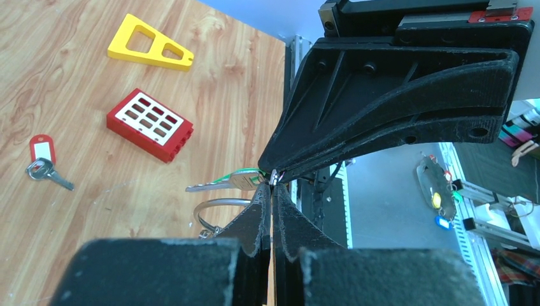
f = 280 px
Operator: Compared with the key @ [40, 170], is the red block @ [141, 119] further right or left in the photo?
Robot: right
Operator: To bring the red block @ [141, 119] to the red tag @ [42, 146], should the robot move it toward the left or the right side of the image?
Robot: left
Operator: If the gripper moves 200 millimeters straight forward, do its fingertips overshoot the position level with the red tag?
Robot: yes
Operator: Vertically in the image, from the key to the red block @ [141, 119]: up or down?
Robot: up
